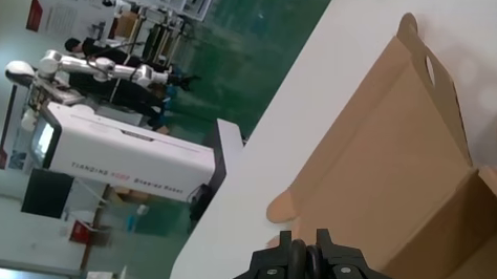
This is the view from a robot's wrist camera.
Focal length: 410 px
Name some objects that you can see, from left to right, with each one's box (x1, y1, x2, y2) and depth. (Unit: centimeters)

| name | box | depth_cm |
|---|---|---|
| white robot cabinet | [5, 50, 243, 201] | 201.8 |
| black monitor | [21, 169, 73, 218] | 620.2 |
| black monitor | [30, 107, 61, 169] | 209.2 |
| brown cardboard box | [114, 12, 137, 38] | 622.8 |

